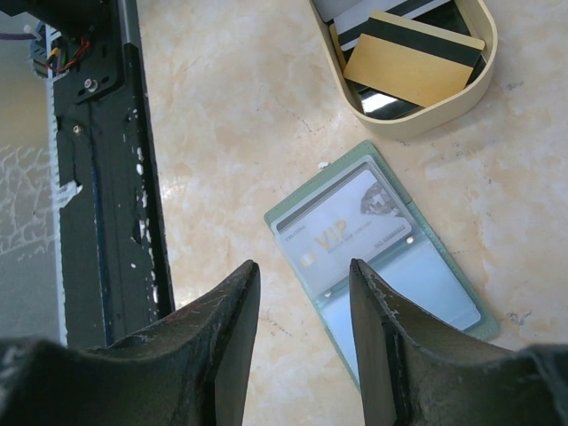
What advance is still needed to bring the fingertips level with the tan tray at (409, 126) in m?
0.127m.
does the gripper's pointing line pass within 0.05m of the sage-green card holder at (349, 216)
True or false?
False.
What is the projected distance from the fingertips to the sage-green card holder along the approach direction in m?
0.097m.
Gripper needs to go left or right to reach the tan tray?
Right.
